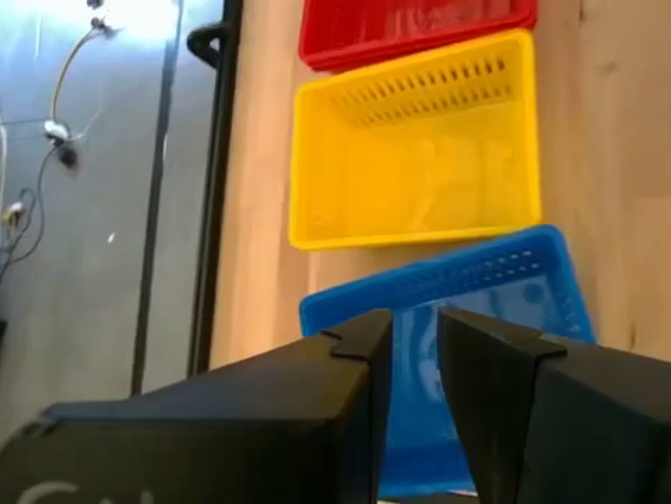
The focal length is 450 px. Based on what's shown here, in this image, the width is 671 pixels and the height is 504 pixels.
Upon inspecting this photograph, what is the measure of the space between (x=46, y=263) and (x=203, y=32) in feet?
6.444

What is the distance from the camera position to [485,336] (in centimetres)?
7.5

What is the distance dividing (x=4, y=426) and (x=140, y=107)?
5.205 ft

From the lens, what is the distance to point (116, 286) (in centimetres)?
195.4

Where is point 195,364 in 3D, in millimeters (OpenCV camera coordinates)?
(-177, 143, 586)

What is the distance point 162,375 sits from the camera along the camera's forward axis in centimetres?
173.2

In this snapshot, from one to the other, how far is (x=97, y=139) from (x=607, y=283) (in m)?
2.363

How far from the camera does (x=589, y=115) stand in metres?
0.408

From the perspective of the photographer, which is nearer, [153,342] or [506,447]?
[506,447]

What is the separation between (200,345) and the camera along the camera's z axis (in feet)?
1.937

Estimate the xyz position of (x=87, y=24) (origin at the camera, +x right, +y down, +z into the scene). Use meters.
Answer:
(-1.253, -1.152, 2.386)

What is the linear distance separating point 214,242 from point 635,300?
19.36 inches

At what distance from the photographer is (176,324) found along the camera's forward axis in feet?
5.721

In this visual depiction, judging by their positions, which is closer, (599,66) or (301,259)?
(599,66)

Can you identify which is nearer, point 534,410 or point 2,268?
point 534,410

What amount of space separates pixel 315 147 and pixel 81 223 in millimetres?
2159

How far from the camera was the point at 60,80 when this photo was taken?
244.8cm

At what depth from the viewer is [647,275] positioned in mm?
361

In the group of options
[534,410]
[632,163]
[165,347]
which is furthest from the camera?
[165,347]

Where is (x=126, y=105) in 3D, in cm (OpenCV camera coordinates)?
(-96.7, -67.9, 217.7)

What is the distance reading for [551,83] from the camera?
0.432m

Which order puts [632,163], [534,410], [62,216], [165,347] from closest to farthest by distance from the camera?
[534,410], [632,163], [165,347], [62,216]
